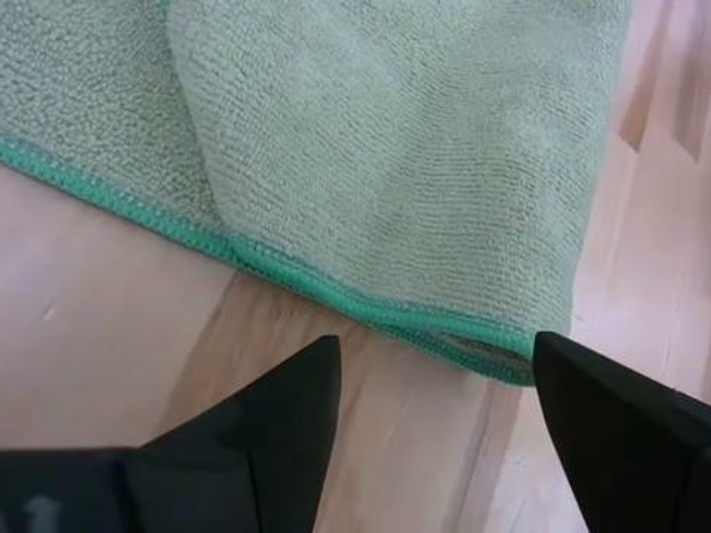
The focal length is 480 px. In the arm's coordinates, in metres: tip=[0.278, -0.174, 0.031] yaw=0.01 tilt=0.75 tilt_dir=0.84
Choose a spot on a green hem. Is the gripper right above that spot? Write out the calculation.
Green hem: pixel (402, 319)
Going straight down, the gripper lands at: (358, 355)
Offset right in the image ≈ 0.004 m
Offset up in the image ≈ 0.010 m
Image right, in the arm's axes = (cos(yaw), sin(yaw)) = (cos(0.01), sin(0.01)) = (1.000, 0.010)
Image up, in the arm's axes = (-sin(yaw), cos(yaw)) = (-0.010, 1.000)
Move = offset right × image right + offset up × image up = 0.004 × (1.000, 0.010) + 0.010 × (-0.010, 1.000) = (0.004, 0.010) m
Target = tip + move = (0.278, -0.174) + (0.004, 0.010) = (0.282, -0.164) m
Distance to move = √(0.004² + 0.010²) = 0.011 m
Lined up (within 0.02 m)? 0.011 < 0.02, so yes
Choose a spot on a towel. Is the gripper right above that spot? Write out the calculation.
Towel: pixel (351, 141)
Going straight down, the gripper lands at: (358, 355)
Offset right in the image ≈ -0.008 m
Offset up in the image ≈ 0.061 m
Image right, in the arm's axes = (cos(yaw), sin(yaw)) = (cos(0.01), sin(0.01)) = (1.000, 0.010)
Image up, in the arm's axes = (-sin(yaw), cos(yaw)) = (-0.010, 1.000)
Move = offset right × image right + offset up × image up = -0.008 × (1.000, 0.010) + 0.061 × (-0.010, 1.000) = (-0.009, 0.061) m
Target = tip + move = (0.278, -0.174) + (-0.009, 0.061) = (0.269, -0.113) m
Distance to move = √((-0.009)² + 0.061²) = 0.062 m
Lined up (within 0.02 m)? 0.062 ≥ 0.02, so no
